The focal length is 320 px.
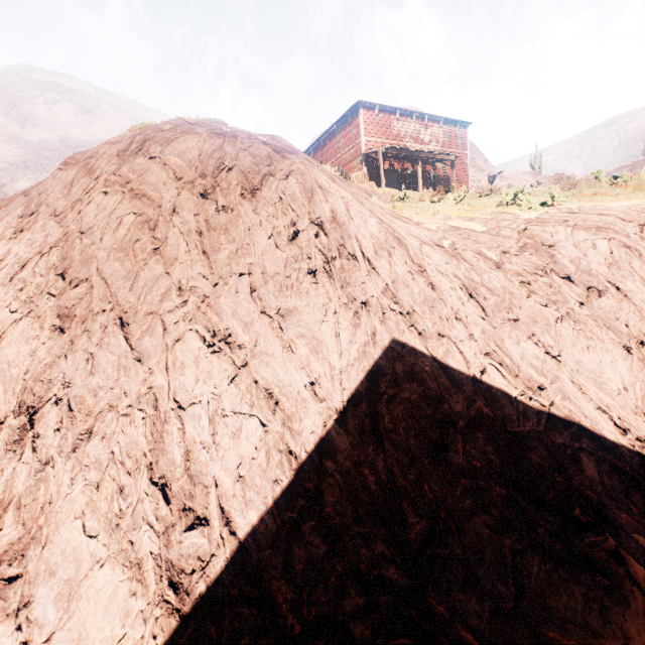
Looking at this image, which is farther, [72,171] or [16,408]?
[72,171]

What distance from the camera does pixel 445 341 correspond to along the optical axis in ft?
16.0

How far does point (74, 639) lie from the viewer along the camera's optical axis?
9.36 feet

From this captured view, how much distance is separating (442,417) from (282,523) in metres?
2.36

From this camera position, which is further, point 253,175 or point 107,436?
point 253,175

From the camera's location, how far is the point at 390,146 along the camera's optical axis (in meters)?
19.1

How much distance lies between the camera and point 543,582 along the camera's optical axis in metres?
3.23

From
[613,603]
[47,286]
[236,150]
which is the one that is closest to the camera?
[613,603]

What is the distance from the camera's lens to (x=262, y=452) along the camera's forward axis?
386cm

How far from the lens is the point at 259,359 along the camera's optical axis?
4.38 m

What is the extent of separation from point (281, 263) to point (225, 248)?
947 mm

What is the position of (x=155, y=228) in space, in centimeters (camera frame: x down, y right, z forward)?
(-158, -279, 540)

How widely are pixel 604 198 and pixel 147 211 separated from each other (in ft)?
33.8

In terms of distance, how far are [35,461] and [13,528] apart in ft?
2.16

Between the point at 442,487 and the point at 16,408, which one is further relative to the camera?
the point at 16,408

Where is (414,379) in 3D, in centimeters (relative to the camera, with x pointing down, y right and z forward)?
(79, 128, 447)

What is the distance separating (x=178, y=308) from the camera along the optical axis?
4.66 metres

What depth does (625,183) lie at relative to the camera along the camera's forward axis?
9828mm

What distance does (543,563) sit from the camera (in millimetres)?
3359

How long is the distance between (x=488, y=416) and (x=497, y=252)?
3338 millimetres

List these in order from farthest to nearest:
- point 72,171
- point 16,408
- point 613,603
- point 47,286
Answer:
point 72,171, point 47,286, point 16,408, point 613,603

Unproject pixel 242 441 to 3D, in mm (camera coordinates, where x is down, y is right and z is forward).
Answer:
(1436, -964, 3879)

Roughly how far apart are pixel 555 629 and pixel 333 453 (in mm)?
2533
